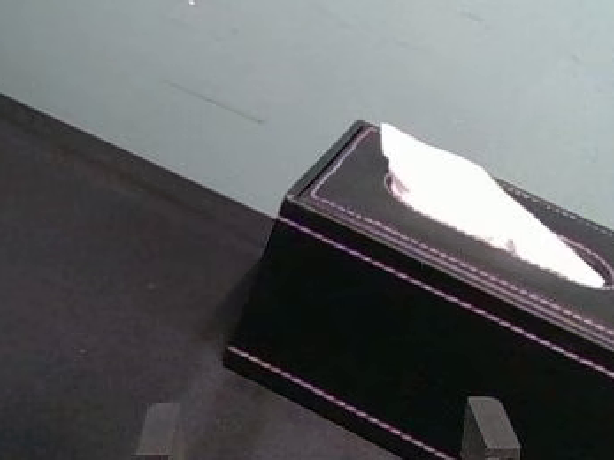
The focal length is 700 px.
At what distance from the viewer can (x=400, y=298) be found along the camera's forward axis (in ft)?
0.934

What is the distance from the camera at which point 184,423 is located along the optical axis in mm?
292

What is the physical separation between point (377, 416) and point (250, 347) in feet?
0.212

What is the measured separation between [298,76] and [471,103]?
16.8cm

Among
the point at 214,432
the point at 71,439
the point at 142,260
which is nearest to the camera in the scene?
the point at 71,439

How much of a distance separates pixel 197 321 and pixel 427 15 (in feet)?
1.310

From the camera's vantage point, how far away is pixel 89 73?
29.53 inches

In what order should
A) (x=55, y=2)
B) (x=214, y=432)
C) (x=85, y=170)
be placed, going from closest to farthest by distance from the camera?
(x=214, y=432) < (x=85, y=170) < (x=55, y=2)

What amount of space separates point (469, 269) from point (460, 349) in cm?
3.2

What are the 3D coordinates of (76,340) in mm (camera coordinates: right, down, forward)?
(-103, 49, 309)

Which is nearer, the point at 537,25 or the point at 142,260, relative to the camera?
the point at 142,260

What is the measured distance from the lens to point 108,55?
0.733 metres

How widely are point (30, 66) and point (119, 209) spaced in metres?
0.448

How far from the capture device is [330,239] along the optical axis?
28.4cm

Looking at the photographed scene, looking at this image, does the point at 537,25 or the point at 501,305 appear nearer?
the point at 501,305

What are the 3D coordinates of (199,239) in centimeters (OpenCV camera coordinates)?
(-6.4, 0.6, 40.8)

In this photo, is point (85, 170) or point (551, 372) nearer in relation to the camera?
point (551, 372)

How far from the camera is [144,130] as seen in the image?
0.757 metres

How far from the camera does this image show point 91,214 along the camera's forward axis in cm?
39.3

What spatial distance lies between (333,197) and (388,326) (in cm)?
5.8

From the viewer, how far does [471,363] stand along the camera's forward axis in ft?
0.940

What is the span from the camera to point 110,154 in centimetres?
45.8

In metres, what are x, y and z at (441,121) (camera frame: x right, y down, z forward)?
(0.126, -0.103, 0.658)
